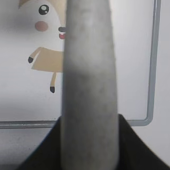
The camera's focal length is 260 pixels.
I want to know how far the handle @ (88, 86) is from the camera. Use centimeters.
7.7

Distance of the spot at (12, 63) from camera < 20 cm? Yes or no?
no

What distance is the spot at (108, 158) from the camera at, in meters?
0.080

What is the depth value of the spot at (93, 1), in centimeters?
7.7

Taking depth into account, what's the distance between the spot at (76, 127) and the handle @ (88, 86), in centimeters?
1.3

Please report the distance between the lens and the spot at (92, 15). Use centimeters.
7.7

